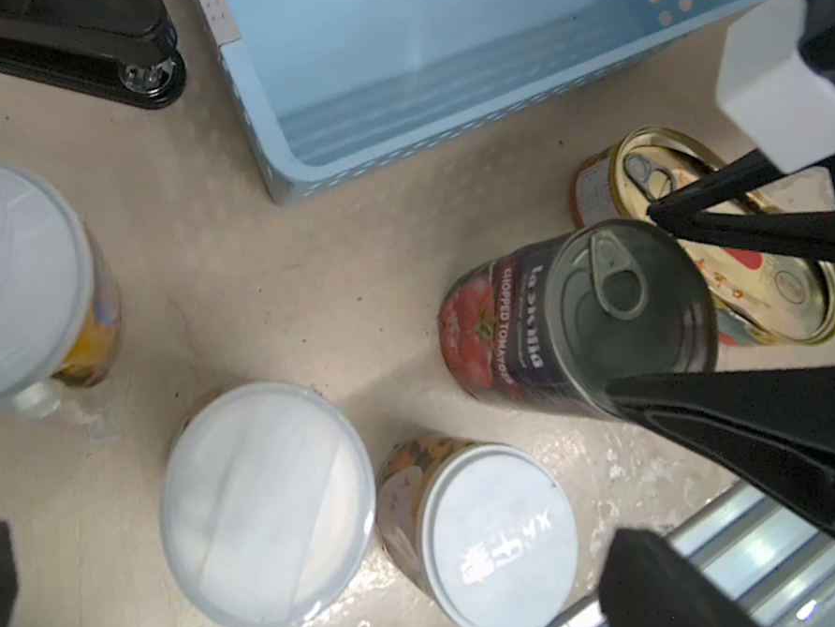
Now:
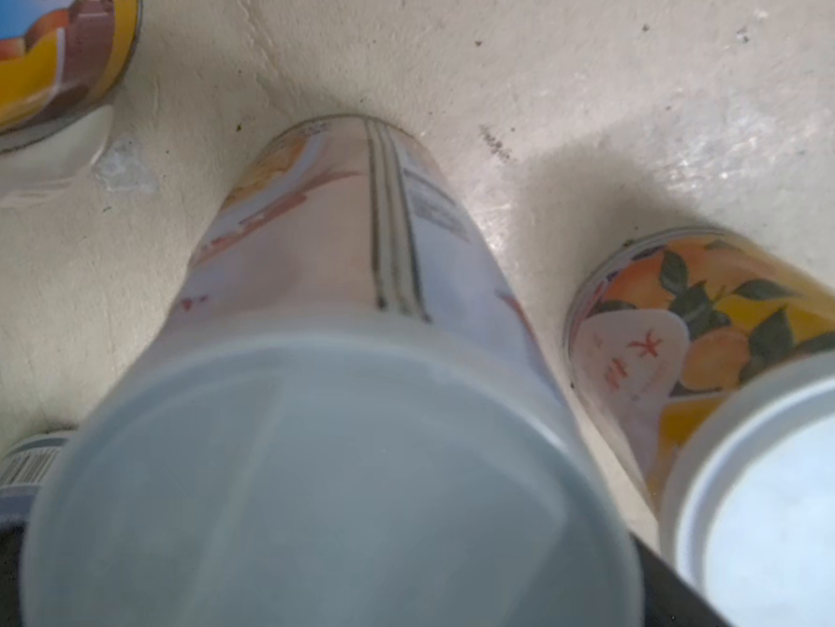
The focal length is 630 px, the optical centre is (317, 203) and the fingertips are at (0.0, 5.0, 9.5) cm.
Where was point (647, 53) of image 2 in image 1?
[384, 342]
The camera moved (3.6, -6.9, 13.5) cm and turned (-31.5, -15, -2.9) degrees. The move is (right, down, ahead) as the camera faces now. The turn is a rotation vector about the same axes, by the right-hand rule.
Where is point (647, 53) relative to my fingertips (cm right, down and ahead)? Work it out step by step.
Match in image 1: (384, 342)
Lens distortion: small
Without the rotation = (384, 342) rotated by (31.5, 15, 2.9) degrees = (571, -11)
Shift in x = 571 - 647 = -76 px
Pixels from centre = 571 - 317 = 254 px
Depth = (focal length * move right - pixels from centre * move ahead) / shift = (630 * 3.6 - 254 * 13.5) / (-76) = (2268 - 3429) / (-76) = -1161 / (-76) = 15.3 cm
Right of the camera: about 8.0 cm
Down from the camera: about -3.4 cm
Offset = (right, down, depth) - fingertips = (8.0, -3.4, 15.3) - (0.0, 5.0, 9.5) = (8.0, -8.4, 5.8) cm
If I closed now, would that point be between the fingertips? no
